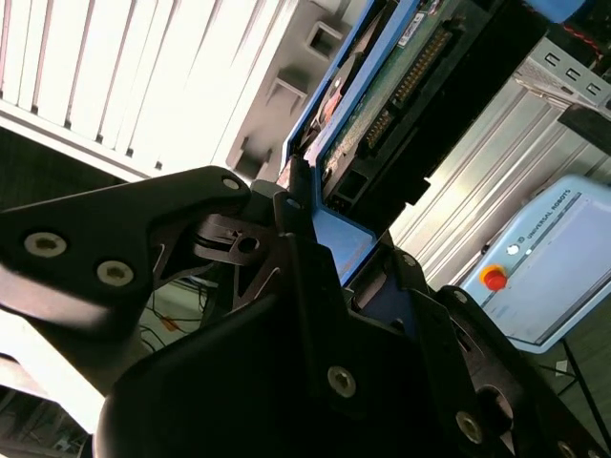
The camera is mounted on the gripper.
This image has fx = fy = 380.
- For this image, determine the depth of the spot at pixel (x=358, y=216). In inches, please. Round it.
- About 6 in.
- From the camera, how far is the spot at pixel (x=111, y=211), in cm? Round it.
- About 8 cm.
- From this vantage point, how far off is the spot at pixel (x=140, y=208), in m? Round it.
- About 0.09 m.
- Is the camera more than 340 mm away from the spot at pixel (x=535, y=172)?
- Yep.
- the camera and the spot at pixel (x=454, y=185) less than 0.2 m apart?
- Nope.
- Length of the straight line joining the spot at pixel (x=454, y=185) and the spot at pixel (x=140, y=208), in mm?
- About 495 mm.
